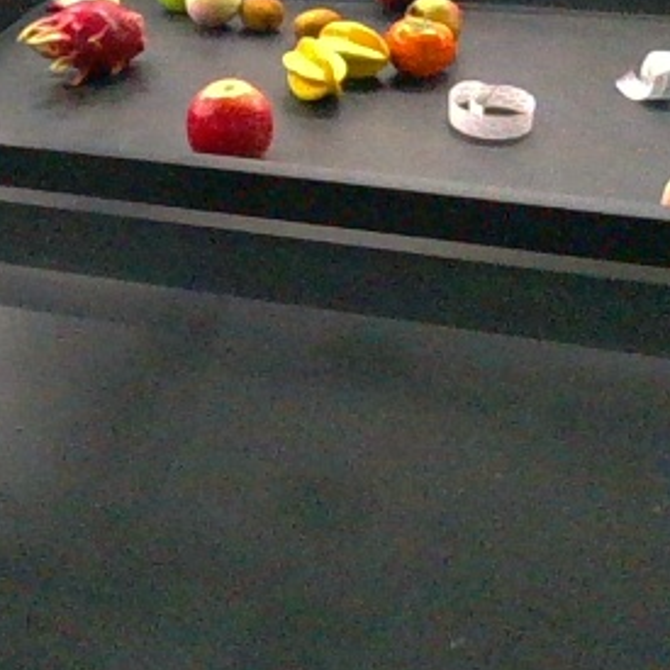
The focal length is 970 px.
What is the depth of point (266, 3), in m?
1.352
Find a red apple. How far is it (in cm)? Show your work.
Pixel: (232, 113)
Edge pixels: (188, 118), (271, 118)
Span in the image = 271 - 188 = 83 px
Physical span ≈ 8.7 cm
Distance = focal length · physical span / span in the image = 970 · 8.7 / 83 = 101.7 cm
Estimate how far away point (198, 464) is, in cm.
66.3
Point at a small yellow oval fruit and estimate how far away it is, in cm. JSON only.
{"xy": [313, 18], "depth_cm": 128.8}
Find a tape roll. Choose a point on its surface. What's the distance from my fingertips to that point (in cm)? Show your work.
Where the fingertips would meet: at (323, 417), depth ≈ 10.0 cm
Tape roll: at (486, 113), depth ≈ 110.2 cm
Ahead = object depth - fingertip depth = 110.2 - 10.0 = 100.2 cm
Right of the fingertips ≈ 26.3 cm
Down from the fingertips ≈ -12.1 cm
Distance = √(ahead² + right² + down²) = √(100.2² + 26.3² + (-12.1)²) = 104.3 cm
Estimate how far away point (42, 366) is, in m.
0.754
